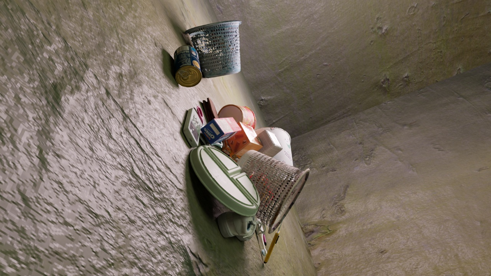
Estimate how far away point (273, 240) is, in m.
1.118
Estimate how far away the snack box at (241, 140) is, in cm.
126.1
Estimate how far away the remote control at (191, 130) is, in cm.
95.3
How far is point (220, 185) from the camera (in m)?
0.885
